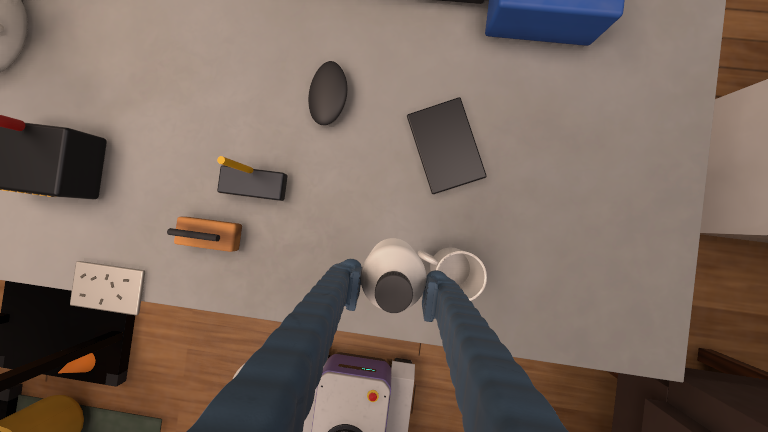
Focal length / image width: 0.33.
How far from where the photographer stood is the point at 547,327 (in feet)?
1.86

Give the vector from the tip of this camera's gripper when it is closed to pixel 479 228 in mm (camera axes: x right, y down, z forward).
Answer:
(192, -51, 284)

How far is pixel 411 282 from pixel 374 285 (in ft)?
0.12

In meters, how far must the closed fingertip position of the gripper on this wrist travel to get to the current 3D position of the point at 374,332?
0.34

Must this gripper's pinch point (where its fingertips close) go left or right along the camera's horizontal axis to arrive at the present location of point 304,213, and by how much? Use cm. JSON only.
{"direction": "left", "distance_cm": 18.1}

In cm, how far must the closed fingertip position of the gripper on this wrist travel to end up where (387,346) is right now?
118.0

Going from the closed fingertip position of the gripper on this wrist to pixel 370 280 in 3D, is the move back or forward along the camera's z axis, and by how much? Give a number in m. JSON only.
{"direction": "back", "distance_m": 0.023}

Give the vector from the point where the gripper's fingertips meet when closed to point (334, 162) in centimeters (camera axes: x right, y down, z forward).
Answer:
(-11.6, -19.3, 30.1)

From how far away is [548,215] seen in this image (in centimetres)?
57.1

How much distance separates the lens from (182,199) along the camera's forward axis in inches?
23.95

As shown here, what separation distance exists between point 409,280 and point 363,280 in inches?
2.32

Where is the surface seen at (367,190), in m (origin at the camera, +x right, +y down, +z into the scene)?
(-0.035, -0.055, 0.589)

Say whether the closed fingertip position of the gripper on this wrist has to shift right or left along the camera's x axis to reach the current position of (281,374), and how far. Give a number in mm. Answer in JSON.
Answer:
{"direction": "left", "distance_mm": 42}

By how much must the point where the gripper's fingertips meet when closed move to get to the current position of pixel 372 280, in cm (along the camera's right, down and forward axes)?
(-2.0, -1.4, -2.6)

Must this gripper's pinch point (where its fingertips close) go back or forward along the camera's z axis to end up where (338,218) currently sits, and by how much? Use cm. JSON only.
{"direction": "forward", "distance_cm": 29.8}

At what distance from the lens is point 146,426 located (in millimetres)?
1369

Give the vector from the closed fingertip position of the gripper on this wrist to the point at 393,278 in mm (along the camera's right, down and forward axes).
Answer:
(-1, -26, -67)

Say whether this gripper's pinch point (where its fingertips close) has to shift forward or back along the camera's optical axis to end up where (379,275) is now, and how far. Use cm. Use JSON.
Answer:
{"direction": "back", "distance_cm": 3.3}

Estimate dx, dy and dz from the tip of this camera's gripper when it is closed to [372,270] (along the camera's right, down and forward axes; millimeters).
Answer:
(-20, -23, -22)

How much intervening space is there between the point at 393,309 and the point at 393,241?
121mm
